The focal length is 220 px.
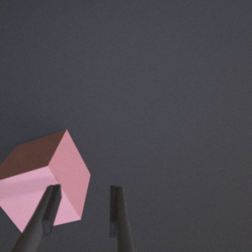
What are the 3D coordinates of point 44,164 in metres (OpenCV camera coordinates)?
(-0.042, 0.020, 0.108)

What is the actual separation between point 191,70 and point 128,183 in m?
0.09

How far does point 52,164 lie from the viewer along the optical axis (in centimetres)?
11.1

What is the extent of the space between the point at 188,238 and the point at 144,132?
4.35 inches

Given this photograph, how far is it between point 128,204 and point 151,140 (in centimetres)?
6.1

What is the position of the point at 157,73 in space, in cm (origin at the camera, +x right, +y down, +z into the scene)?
(1.8, -3.0, 12.6)

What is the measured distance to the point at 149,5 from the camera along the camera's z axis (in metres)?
0.11

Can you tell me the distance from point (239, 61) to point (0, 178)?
0.475 ft

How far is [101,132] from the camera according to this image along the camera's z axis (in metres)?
0.14

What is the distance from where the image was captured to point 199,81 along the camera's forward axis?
0.13 metres

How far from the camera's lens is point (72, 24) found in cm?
11.4

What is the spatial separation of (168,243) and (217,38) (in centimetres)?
16.8

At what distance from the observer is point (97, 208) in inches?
6.85

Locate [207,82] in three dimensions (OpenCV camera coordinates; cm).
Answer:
(4.7, -2.5, 12.9)

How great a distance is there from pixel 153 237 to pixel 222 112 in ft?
0.40

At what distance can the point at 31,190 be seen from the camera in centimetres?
11.3

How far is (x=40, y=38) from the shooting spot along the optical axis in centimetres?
11.6

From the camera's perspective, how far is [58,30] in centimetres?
11.5
